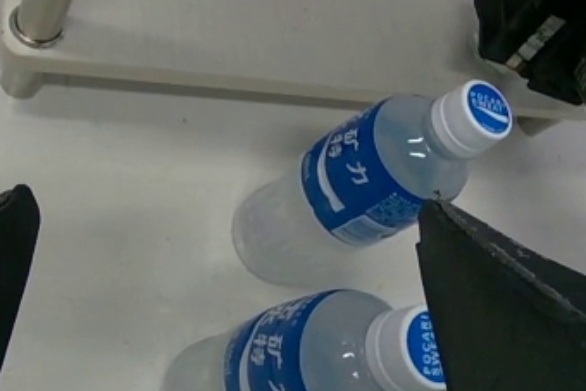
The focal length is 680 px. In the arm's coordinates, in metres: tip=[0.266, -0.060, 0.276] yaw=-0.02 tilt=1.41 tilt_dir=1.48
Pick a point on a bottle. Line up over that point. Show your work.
Bottle: at (359, 188)
Going straight down, the gripper lands at: (23, 381)
Gap right in the picture ≈ 0.128 m
Gap up in the picture ≈ 0.086 m
Picture right, in the arm's axes = (cos(yaw), sin(yaw)) = (cos(-0.02), sin(-0.02)) = (1.000, -0.020)
Picture up, in the arm's axes = (-sin(yaw), cos(yaw)) = (0.020, 1.000)
Move = gap right * picture right + gap up * picture up = 0.128 * (1.000, -0.020) + 0.086 * (0.020, 1.000) = (0.130, 0.083) m
Goal = tip + move = (0.266, -0.060) + (0.130, 0.083) = (0.396, 0.023) m
Distance to move = sqrt(0.130^2 + 0.083^2) = 0.154 m
Already lined up (within 0.02 m)? 0.154 >= 0.02, so no
